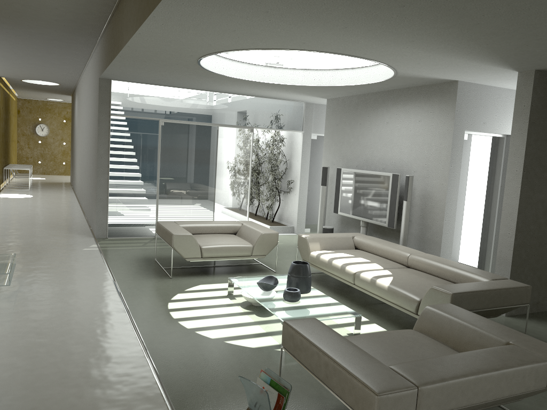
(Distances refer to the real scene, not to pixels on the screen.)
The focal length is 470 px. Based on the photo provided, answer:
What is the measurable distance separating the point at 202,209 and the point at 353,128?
312 cm

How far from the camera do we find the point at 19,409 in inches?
114

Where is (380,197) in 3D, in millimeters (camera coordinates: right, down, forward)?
(1568, -106, 6970)

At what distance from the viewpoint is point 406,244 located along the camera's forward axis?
6.35 m

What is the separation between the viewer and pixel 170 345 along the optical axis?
398 centimetres

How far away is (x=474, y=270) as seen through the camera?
16.0 feet

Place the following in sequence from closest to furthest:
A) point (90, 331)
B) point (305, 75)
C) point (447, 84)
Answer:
1. point (90, 331)
2. point (447, 84)
3. point (305, 75)

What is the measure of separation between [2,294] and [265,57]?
441cm

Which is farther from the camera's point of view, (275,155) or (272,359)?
(275,155)

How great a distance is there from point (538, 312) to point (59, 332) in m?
5.16

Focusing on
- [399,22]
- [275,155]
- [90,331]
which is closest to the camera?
[399,22]

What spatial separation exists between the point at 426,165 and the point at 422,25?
3.06 m

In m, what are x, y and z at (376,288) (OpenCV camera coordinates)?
(1.06, 0.86, 4.89)

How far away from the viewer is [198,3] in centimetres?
344

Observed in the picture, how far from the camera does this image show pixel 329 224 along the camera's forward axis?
863 cm

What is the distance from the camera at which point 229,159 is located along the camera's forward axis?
8945 millimetres

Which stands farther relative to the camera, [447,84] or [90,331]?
[447,84]

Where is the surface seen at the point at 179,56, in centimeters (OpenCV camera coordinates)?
(-110, -173, 551)

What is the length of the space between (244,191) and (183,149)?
4.67 feet

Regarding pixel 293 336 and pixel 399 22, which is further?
pixel 399 22

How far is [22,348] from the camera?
373 cm

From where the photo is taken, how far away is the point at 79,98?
13.2 m

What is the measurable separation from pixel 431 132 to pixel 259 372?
420 cm
